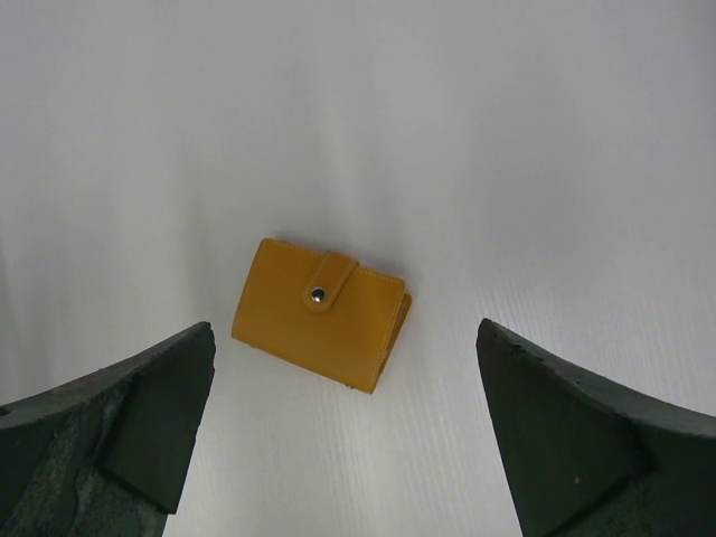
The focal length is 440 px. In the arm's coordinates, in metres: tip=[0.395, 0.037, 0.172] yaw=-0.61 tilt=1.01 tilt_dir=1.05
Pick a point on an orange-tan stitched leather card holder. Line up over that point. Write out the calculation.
Orange-tan stitched leather card holder: pixel (327, 313)
Spot straight below the gripper: (378, 332)
Error right in the image ≈ -0.034 m
Error up in the image ≈ 0.012 m
Image right, in the arm's axes = (cos(yaw), sin(yaw)) = (cos(-0.61), sin(-0.61)) = (0.820, -0.573)
Image up, in the arm's axes = (-sin(yaw), cos(yaw)) = (0.573, 0.820)
Move = error right * image right + error up * image up = -0.034 * (0.820, -0.573) + 0.012 * (0.573, 0.820) = (-0.021, 0.029) m
New position = tip + move = (0.395, 0.037) + (-0.021, 0.029) = (0.374, 0.066) m
Distance to move = sqrt((-0.021)^2 + 0.029^2) = 0.036 m
Lined up before the move (within 0.02 m)? 0.036 >= 0.02, so no
